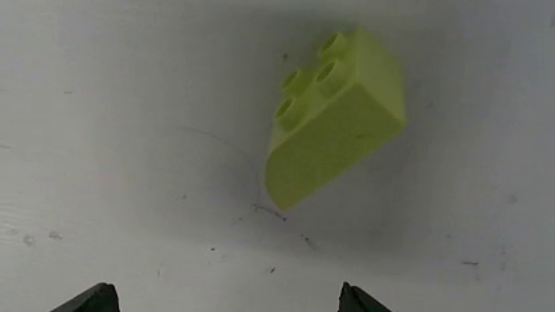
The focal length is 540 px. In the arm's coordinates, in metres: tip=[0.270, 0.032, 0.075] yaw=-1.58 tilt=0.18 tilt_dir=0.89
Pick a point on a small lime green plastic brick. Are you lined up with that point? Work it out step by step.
Small lime green plastic brick: pixel (342, 108)
Where the gripper would land: (259, 160)
Gap right in the picture ≈ 0.026 m
Gap up in the picture ≈ 0.043 m
Picture right, in the arm's axes = (cos(yaw), sin(yaw)) = (cos(-1.58), sin(-1.58)) = (-0.009, -1.000)
Picture up, in the arm's axes = (-sin(yaw), cos(yaw)) = (1.000, -0.009)
Move = gap right · picture right + gap up · picture up = 0.026 · (-0.009, -1.000) + 0.043 · (1.000, -0.009) = (0.043, -0.026) m
Goal = tip + move = (0.270, 0.032) + (0.043, -0.026) = (0.313, 0.006) m
Length of the move = √(0.043² + (-0.026)²) = 0.050 m
Lined up (within 0.02 m)? 0.050 ≥ 0.02, so no
